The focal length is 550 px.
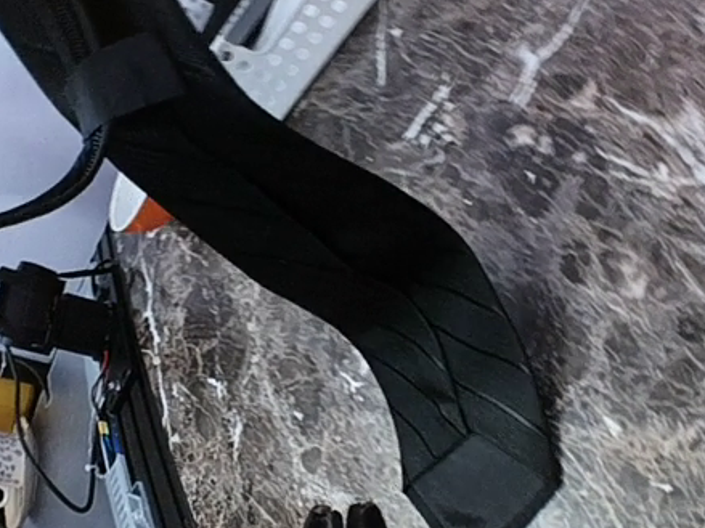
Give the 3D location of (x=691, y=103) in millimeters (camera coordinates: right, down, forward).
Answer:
(135, -63, 184)

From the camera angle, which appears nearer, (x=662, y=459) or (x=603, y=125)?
(x=662, y=459)

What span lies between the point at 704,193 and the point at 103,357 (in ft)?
1.830

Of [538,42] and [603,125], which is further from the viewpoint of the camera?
[538,42]

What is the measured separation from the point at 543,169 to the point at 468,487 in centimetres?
14.1

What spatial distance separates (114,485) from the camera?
46.9cm

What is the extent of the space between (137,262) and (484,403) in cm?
47.8

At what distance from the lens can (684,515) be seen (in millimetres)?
149

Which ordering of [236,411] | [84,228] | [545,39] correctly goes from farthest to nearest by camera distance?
1. [84,228]
2. [236,411]
3. [545,39]

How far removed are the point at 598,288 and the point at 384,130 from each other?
0.171 meters

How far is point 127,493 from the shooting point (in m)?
0.442

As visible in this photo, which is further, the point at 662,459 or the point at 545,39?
the point at 545,39

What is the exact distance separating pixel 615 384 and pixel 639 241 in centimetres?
5.5

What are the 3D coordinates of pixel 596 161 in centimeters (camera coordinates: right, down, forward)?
(10.3, -4.3, 21.3)

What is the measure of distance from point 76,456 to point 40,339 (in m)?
0.185

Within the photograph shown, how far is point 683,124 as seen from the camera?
0.186 metres

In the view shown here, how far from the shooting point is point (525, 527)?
0.624 feet

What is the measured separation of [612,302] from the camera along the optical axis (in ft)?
0.633

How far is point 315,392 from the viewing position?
0.304 metres

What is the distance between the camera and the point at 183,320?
1.485 feet

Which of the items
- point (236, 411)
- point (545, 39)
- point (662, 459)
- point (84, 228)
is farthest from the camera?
point (84, 228)

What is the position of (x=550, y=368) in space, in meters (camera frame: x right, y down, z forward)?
(0.078, 0.041, 0.205)

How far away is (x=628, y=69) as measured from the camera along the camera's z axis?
0.688ft
